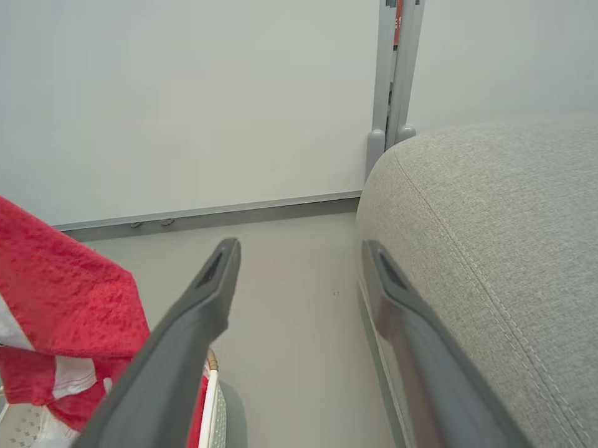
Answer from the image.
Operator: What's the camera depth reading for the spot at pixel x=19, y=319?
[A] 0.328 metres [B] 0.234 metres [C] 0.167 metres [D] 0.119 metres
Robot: [B] 0.234 metres
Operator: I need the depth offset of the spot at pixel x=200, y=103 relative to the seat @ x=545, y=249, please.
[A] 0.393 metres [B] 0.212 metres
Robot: [A] 0.393 metres
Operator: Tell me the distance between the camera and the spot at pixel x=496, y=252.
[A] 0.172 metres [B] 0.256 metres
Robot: [B] 0.256 metres
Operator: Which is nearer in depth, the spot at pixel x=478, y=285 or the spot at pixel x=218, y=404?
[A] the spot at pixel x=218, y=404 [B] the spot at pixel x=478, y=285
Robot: [B] the spot at pixel x=478, y=285
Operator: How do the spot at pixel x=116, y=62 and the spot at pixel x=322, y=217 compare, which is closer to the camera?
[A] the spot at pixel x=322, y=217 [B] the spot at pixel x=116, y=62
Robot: [B] the spot at pixel x=116, y=62
